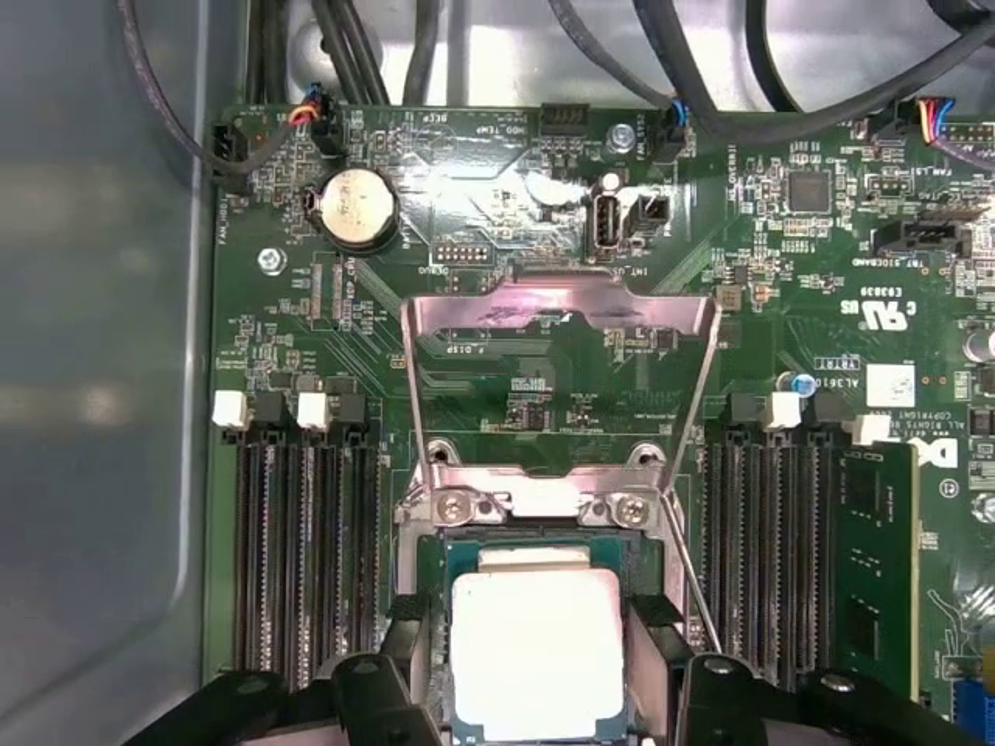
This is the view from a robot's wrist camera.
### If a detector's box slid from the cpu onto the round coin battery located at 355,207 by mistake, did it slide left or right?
left

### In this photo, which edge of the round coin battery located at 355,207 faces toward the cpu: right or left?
right

